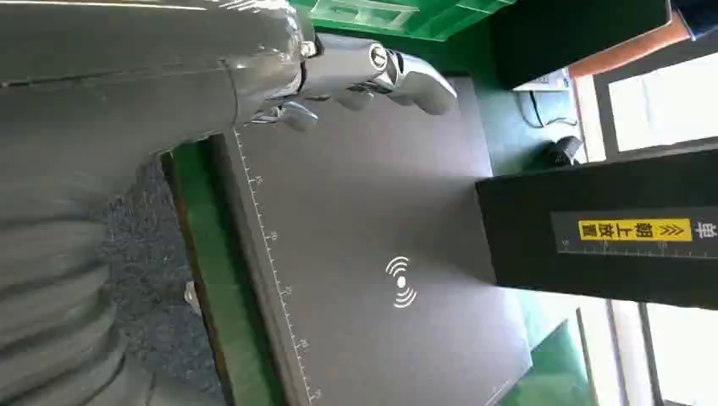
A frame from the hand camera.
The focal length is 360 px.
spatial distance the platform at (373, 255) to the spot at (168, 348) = 74.4 cm
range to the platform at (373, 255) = 35.8 cm
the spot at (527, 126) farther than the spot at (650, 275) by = 27.9 cm
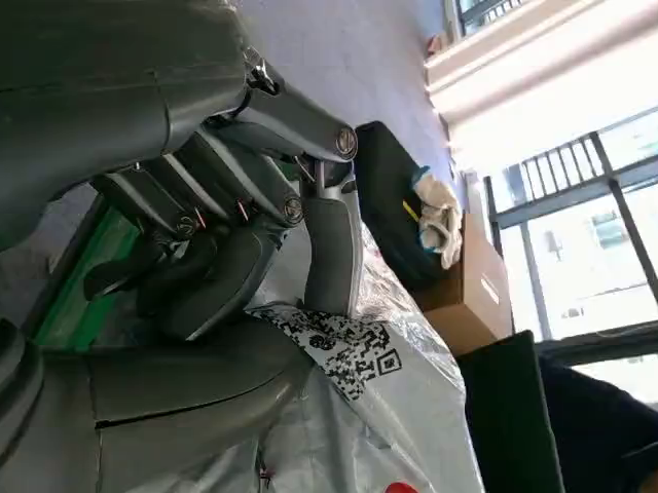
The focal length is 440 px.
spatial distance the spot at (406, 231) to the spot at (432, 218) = 6.3 cm
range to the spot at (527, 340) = 56.2 cm
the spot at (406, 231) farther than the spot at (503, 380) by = 16.3 cm
